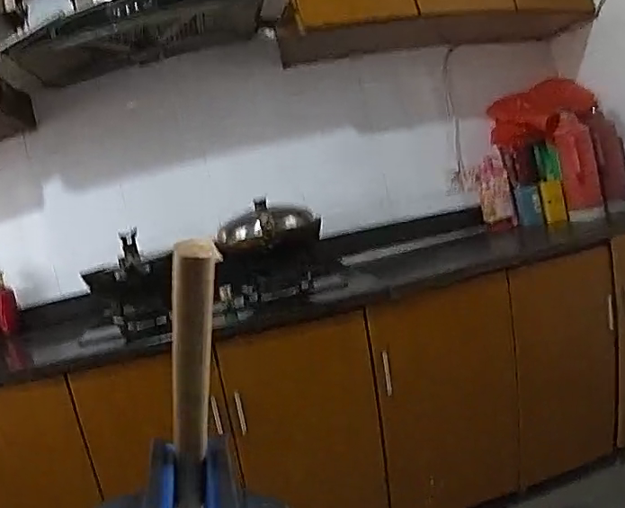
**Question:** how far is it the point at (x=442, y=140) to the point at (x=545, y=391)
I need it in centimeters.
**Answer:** 94 centimetres

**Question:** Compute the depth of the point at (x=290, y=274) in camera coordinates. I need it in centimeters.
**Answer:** 156 centimetres

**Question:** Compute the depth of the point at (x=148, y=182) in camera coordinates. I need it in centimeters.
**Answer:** 177 centimetres

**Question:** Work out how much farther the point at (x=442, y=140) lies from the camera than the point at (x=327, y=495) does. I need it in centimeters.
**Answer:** 58 centimetres

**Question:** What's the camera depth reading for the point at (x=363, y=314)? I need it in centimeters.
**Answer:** 134 centimetres

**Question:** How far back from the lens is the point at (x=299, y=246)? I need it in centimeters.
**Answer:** 153 centimetres

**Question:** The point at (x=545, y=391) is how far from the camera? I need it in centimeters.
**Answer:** 145 centimetres

